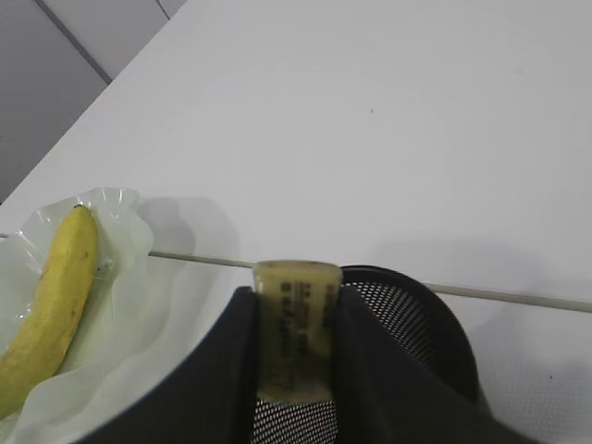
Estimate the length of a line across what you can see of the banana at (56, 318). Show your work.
Actual size ≈ 3.7 cm
Edge pixels: (32, 308), (76, 327)
Size in the image = sqrt((76 - 32)^2 + (327 - 308)^2) = 48 px
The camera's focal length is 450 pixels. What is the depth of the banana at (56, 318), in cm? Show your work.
Depth = focal length * actual size / size in the image = 450 * 3.7 / 48 = 34.7 cm
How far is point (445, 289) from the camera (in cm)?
26.2
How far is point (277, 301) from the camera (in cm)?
10.7
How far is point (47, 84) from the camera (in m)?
1.202
